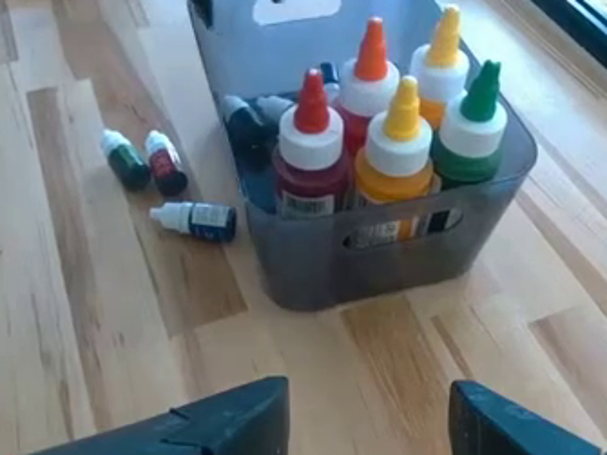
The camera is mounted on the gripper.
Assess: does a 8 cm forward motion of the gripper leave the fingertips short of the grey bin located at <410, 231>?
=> yes
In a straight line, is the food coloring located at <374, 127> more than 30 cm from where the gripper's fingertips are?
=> no
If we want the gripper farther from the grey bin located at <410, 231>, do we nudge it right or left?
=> left
